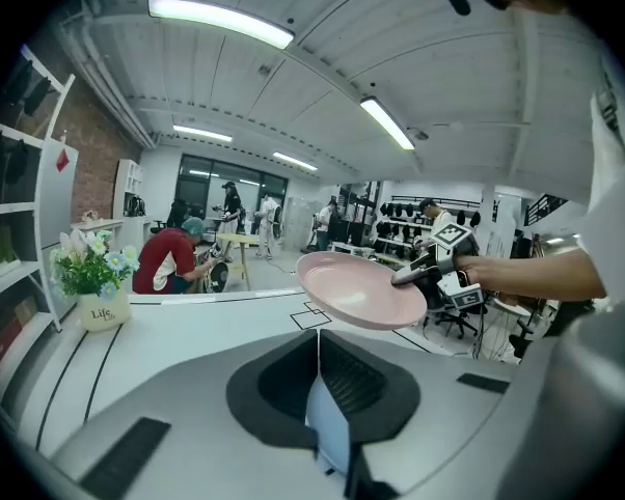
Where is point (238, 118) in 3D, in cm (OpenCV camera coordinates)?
(-146.1, -257.3, 239.7)

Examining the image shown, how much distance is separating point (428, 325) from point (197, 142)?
6.69m

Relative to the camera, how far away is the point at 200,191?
4057 millimetres

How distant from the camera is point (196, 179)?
3905 millimetres

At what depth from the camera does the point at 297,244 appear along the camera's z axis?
5669 mm

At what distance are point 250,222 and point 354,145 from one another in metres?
3.57

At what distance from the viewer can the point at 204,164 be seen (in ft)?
12.77

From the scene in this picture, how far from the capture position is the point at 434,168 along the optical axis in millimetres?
2826

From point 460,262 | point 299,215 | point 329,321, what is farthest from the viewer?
point 299,215

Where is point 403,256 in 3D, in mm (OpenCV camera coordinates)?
(1887, 137, 2987)

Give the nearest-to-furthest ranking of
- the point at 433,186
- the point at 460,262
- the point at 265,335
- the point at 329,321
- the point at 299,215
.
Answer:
the point at 460,262 < the point at 265,335 < the point at 329,321 < the point at 299,215 < the point at 433,186

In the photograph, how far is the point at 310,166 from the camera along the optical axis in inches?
155.58

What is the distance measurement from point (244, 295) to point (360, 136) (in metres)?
3.37

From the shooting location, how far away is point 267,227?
381.8cm

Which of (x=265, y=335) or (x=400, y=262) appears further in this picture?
(x=400, y=262)

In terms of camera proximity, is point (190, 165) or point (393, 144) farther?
point (190, 165)

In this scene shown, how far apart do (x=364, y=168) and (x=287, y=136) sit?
230.0 centimetres

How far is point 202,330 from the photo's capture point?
27.7cm

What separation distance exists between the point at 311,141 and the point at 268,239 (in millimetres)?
2570

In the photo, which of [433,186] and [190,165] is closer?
[190,165]

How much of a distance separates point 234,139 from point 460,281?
4.92 meters

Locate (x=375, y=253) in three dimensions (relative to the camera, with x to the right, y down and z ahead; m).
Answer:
(1.426, 0.081, 3.416)

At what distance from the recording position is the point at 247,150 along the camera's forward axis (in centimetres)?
411.1
